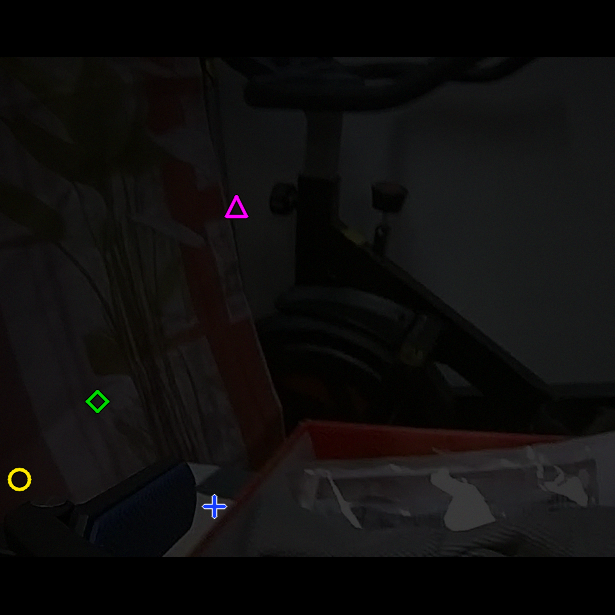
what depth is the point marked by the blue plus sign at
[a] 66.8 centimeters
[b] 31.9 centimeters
[a]
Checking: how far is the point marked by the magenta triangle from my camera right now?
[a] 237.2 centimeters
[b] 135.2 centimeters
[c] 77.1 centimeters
[b]
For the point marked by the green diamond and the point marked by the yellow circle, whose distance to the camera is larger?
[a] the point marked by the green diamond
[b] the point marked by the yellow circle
[a]
